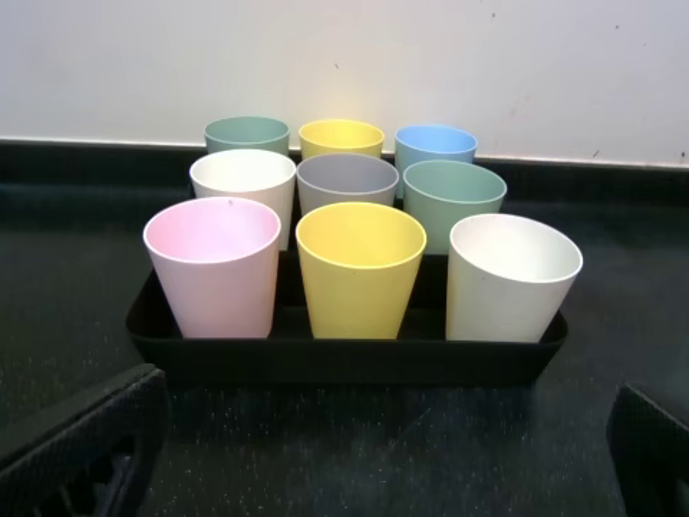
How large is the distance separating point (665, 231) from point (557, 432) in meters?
0.321

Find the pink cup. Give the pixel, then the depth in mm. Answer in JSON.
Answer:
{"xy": [214, 266], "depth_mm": 239}

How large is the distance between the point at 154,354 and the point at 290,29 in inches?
12.10

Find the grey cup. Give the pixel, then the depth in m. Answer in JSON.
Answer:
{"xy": [348, 181], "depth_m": 0.369}

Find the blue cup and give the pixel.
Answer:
(435,144)

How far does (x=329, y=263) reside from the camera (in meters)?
0.245

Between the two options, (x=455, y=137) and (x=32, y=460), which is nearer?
(x=32, y=460)

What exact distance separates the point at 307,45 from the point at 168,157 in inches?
6.99

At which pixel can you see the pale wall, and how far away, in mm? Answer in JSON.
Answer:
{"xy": [563, 72], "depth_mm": 434}

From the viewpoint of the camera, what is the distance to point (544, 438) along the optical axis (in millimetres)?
259

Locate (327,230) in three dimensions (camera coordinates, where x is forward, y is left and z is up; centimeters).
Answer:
(29.0, 1.0, 1.7)

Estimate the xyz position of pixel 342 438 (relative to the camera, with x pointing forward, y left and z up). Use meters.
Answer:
(0.256, 0.001, -0.099)

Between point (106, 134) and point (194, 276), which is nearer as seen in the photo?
point (194, 276)

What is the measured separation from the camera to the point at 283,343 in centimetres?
26.0

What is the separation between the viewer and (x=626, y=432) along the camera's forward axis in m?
0.082

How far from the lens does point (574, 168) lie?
18.54 inches

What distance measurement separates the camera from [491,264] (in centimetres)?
29.2

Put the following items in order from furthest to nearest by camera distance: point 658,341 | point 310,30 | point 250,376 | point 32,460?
1. point 310,30
2. point 658,341
3. point 250,376
4. point 32,460

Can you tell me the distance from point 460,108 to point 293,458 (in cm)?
35.2

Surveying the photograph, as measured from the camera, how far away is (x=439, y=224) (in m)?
0.329

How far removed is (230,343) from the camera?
260mm
